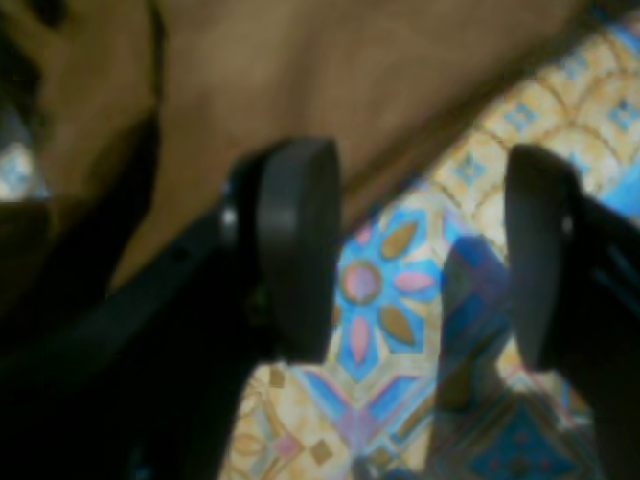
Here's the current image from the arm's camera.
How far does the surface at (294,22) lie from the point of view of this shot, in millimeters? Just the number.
208
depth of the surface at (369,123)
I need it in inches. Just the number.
7.8
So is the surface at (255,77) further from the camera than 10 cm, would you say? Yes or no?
yes
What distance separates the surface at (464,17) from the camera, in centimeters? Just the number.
18.4
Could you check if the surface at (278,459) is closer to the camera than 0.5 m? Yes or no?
yes
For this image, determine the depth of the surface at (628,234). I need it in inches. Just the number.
2.9
